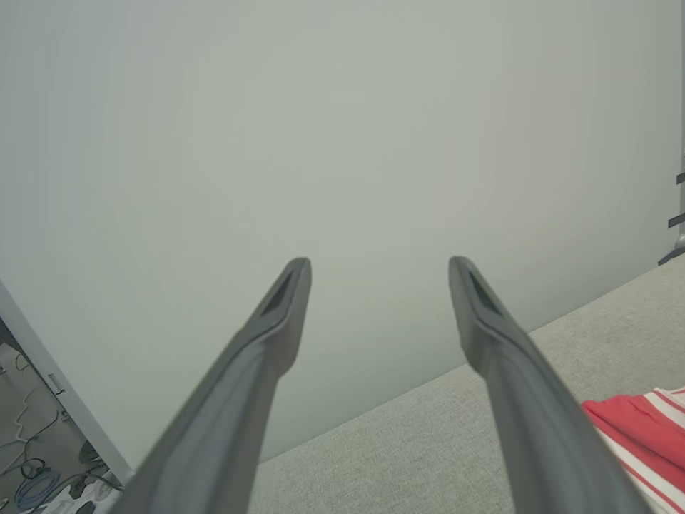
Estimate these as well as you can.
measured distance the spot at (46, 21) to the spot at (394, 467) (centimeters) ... 61.1
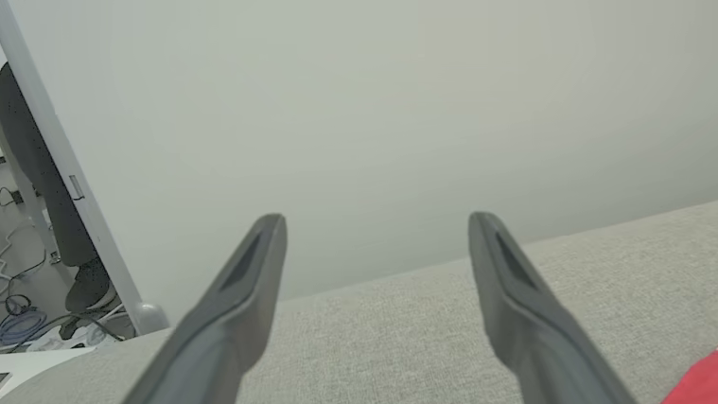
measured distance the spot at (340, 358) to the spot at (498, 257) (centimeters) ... 27.3
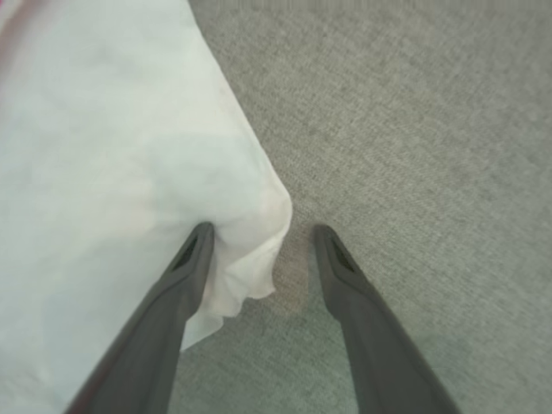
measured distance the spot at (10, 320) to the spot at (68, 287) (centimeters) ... 2.4
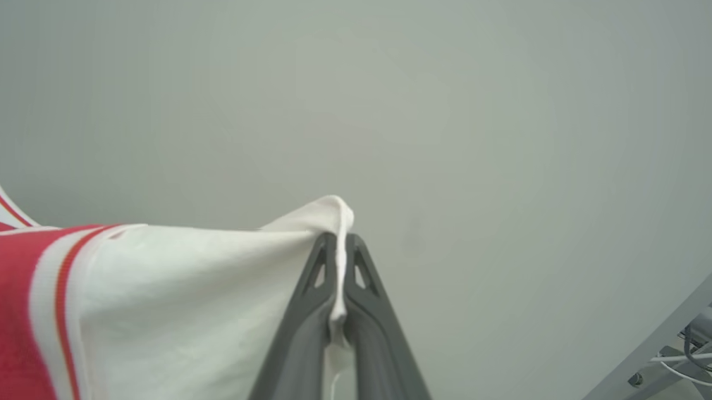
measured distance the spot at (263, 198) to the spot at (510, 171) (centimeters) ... 34.8
